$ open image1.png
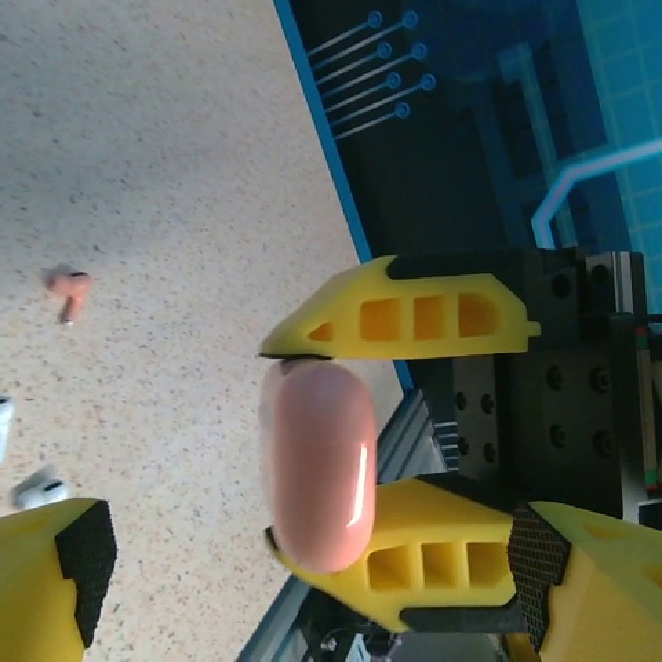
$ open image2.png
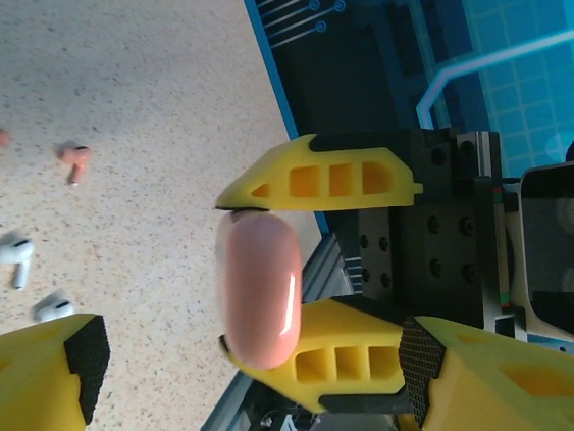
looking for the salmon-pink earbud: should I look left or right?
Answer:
Left
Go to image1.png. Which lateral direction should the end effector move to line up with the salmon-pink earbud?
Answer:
Left
